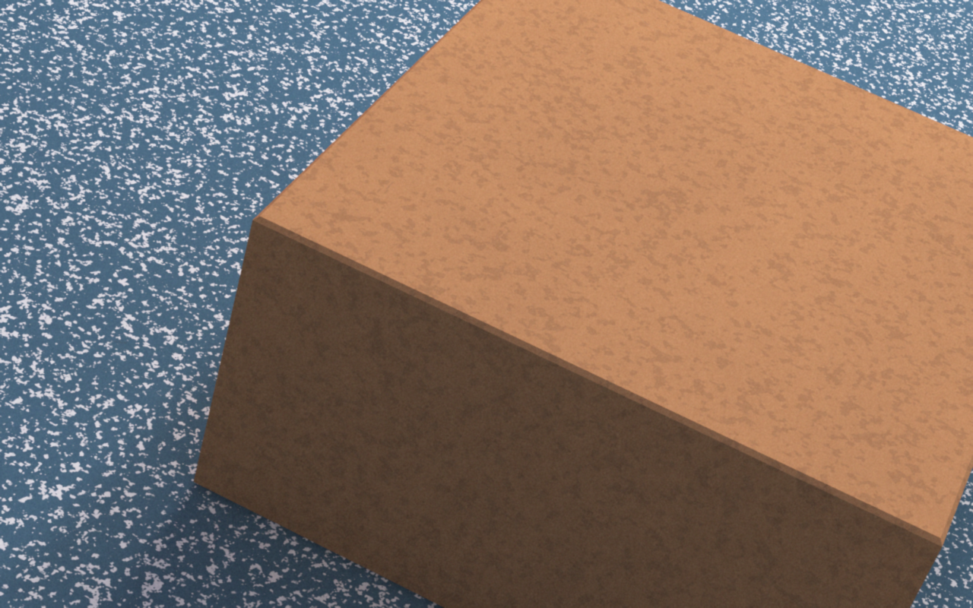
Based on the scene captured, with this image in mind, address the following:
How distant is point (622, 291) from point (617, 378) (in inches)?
0.93

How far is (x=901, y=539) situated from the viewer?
1.104 feet

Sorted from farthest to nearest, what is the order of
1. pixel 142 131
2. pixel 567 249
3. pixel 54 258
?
pixel 142 131
pixel 54 258
pixel 567 249

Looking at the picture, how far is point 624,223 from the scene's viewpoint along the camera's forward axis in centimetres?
38.1

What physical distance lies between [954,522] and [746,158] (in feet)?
0.298

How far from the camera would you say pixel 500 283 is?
358 mm

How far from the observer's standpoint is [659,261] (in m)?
0.374

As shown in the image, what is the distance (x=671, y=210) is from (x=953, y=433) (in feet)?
0.218

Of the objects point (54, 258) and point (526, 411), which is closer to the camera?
point (526, 411)

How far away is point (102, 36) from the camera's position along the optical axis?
50.1 cm

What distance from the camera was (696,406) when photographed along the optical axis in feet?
1.132

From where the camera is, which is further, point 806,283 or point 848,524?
point 806,283

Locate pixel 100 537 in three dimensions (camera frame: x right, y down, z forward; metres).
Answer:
(-0.068, 0.041, 0.376)

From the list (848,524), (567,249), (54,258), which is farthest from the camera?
(54,258)

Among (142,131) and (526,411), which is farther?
(142,131)

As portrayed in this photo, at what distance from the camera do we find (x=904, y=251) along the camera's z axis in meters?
0.397

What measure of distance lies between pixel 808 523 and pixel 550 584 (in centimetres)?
5.1

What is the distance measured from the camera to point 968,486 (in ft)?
1.473

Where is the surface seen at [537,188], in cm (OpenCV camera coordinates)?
(0.9, -2.1, 38.3)

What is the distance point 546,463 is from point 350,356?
0.124 ft

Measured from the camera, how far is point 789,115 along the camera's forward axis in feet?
1.395

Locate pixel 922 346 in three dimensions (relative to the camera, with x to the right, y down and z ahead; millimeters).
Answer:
(76, 7, 374)

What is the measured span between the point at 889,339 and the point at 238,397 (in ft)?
0.374
